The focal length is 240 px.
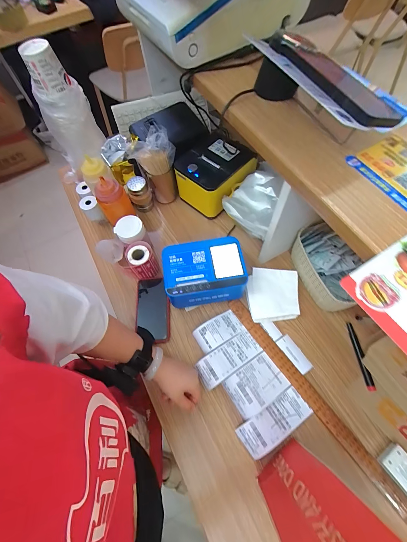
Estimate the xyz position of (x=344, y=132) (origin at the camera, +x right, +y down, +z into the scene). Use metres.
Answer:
(0.200, -0.197, 0.345)

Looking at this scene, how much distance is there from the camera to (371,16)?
145.5 centimetres

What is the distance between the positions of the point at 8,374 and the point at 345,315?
1.903 ft

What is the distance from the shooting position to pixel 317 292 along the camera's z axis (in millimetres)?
509

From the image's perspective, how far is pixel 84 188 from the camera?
2.510 feet

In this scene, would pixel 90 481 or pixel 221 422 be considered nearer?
pixel 90 481

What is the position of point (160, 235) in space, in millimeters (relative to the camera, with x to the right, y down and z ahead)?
(-135, -113, 765)

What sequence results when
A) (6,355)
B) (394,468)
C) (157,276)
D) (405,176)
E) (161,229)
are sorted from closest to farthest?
(6,355), (405,176), (394,468), (157,276), (161,229)

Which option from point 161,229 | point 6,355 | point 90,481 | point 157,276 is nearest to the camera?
point 6,355

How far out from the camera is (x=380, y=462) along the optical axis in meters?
0.418

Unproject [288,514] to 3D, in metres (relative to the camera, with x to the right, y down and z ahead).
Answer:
(0.113, 0.324, 0.323)

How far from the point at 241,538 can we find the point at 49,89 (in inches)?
41.55

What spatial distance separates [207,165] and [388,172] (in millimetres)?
444

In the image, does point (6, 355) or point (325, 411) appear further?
point (325, 411)

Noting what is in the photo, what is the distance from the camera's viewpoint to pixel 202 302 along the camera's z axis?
0.546 m

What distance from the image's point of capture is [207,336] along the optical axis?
0.518 metres

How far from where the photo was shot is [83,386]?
25.8cm

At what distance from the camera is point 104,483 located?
0.765 ft

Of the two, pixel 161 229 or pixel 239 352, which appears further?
pixel 161 229

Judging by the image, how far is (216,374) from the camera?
480 mm

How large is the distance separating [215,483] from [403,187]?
56.4cm

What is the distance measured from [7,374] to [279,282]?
48.1cm

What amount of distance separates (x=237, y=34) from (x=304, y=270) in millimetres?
471
